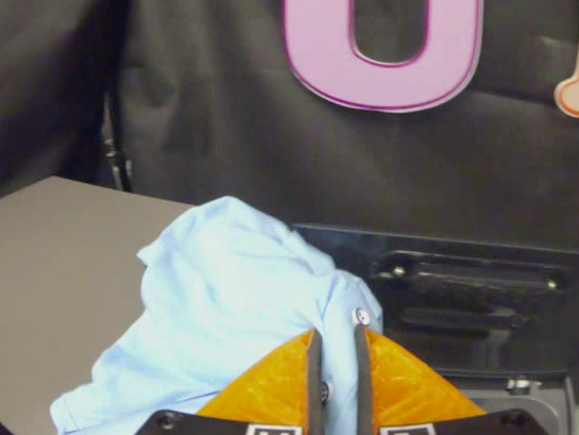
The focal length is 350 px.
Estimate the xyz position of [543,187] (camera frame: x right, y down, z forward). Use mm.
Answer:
(344, -42, 383)

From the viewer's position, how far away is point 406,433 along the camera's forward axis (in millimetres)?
65

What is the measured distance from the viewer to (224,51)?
0.477m

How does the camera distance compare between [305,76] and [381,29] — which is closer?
[381,29]

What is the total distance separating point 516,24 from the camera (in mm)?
283

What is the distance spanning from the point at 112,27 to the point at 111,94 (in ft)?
0.468

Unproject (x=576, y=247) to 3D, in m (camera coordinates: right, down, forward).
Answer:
(0.433, 0.063, 0.400)

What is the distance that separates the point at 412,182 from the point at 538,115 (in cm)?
20.8

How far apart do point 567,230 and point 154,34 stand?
74.8cm

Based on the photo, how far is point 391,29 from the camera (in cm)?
36.2

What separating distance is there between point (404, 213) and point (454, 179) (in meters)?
0.099

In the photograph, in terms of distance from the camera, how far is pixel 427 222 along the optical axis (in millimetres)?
491

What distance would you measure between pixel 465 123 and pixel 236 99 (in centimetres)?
34.5

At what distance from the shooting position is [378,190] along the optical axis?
500 millimetres

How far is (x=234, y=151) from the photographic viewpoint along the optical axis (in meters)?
0.570

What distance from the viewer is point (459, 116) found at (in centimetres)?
38.6

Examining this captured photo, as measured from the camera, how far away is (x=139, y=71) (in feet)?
1.691

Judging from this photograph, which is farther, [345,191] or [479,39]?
[345,191]

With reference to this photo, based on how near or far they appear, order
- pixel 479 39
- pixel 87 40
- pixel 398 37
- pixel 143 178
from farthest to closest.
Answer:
pixel 143 178, pixel 87 40, pixel 398 37, pixel 479 39

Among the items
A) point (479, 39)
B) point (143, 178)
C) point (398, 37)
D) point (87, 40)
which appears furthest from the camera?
point (143, 178)

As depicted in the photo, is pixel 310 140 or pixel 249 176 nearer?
pixel 310 140

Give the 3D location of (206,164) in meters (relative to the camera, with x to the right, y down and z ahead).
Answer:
(-0.149, -0.105, 0.602)

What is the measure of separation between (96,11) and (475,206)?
69.4 centimetres
